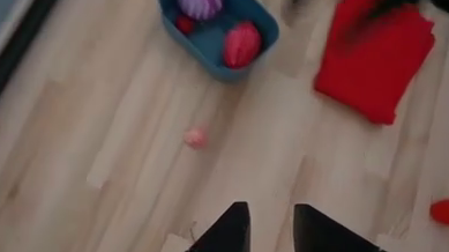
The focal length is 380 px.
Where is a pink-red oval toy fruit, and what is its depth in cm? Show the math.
Location: (242, 41)
Edges: (242, 22), (242, 67)
Apparent span = 67 - 22 = 45 px
Real span ~ 5.9 cm
Distance from the camera = focal length * real span / apparent span = 380 * 5.9 / 45 = 49.8 cm
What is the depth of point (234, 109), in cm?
51.7
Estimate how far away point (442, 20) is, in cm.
64.2
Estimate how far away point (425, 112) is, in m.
0.59
